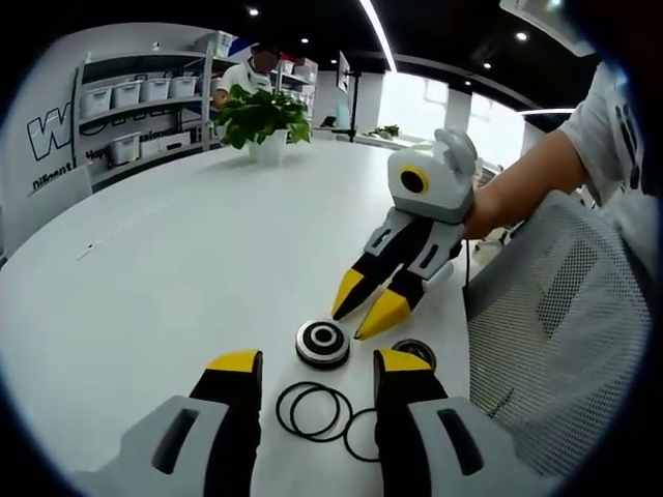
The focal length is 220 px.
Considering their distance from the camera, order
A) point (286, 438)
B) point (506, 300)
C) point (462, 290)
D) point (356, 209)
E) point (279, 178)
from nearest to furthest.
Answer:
point (286, 438) → point (506, 300) → point (462, 290) → point (356, 209) → point (279, 178)

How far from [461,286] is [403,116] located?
17.798ft

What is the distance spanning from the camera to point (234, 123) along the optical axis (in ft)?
2.032

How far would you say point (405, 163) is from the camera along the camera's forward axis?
0.167 meters

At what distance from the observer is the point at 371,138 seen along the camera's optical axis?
2.952 meters

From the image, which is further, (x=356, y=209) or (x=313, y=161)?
(x=313, y=161)

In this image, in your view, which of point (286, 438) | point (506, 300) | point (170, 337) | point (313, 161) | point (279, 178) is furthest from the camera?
point (313, 161)

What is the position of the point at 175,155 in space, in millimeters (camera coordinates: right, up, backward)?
(-1868, 1182, -2055)

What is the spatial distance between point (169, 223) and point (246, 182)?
0.250m

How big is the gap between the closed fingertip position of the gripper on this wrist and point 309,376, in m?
0.053

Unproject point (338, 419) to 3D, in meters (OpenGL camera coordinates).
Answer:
(0.008, -0.118, -0.120)

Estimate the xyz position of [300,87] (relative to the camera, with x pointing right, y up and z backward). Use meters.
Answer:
(-0.528, 3.367, -3.575)

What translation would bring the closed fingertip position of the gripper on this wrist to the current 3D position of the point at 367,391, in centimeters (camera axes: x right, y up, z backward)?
(2.7, -4.8, -2.5)

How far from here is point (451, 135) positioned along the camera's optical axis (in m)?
0.147

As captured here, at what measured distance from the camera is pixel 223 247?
27.7 centimetres

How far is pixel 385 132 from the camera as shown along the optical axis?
11.413ft

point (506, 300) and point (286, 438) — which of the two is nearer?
point (286, 438)

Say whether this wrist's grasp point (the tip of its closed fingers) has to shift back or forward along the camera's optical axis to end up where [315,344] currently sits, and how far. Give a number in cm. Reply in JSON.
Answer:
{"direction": "forward", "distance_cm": 3.8}

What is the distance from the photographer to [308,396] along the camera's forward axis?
135 millimetres

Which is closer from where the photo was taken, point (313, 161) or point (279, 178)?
point (279, 178)

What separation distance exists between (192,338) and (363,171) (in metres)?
0.722

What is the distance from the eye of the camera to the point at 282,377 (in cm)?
14.5

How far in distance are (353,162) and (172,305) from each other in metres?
0.856

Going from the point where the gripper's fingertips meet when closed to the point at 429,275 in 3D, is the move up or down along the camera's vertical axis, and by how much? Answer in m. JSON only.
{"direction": "up", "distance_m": 0.039}

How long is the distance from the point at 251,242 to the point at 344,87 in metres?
2.048

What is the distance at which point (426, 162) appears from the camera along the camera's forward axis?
0.154 metres

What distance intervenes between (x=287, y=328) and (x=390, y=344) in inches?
3.67
